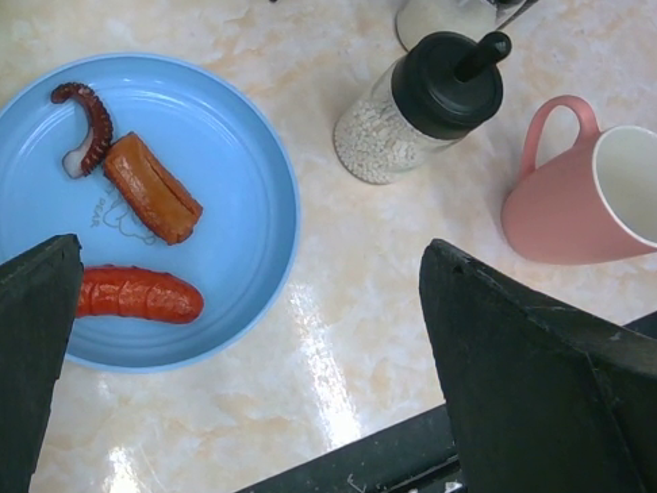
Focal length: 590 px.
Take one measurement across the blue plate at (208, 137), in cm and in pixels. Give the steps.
True size ≈ 19.8 cm
Edge pixels: (17, 94), (256, 322)
Size in pixels = √((256 - 17)² + (322 - 94)²) = 330 px
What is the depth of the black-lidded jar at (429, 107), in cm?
34.8
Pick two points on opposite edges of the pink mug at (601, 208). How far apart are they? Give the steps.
True size ≈ 9.5 cm
Edge pixels: (584, 264), (629, 125)
Size in pixels = √((629 - 584)² + (264 - 125)²) = 146 px
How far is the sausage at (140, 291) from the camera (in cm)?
32.0
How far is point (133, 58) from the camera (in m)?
0.378
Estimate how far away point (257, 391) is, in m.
0.359
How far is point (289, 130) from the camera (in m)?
0.424
